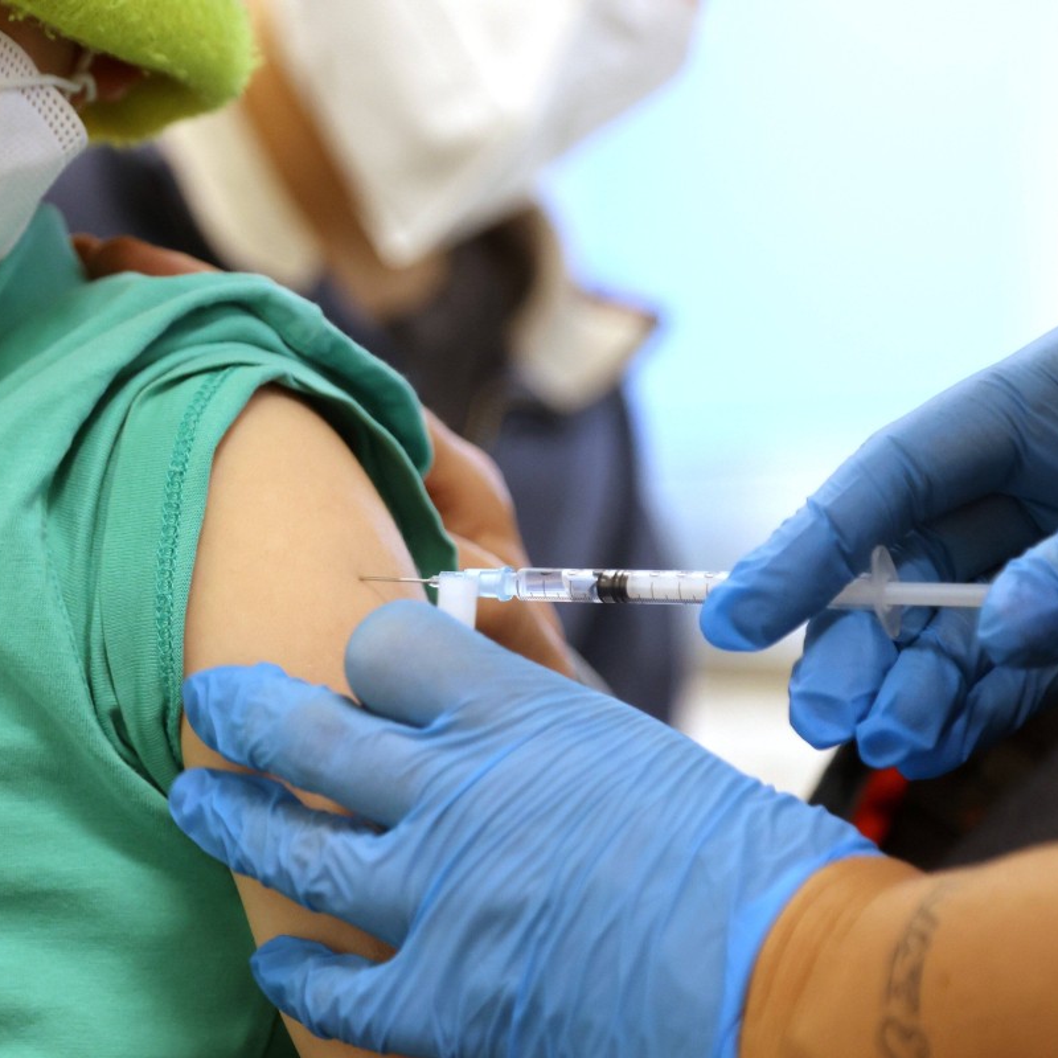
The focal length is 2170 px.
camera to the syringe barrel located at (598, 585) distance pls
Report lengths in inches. Roughly 19.9 in.
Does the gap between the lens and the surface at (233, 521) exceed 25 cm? Yes.
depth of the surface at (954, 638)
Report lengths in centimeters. Roughly 49.2 cm.
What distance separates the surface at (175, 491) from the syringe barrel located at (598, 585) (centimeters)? Roughly 10.1 cm.
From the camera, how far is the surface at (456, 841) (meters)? Roughly 0.446 m.
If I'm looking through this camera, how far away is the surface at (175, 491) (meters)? Roughly 0.494 m.
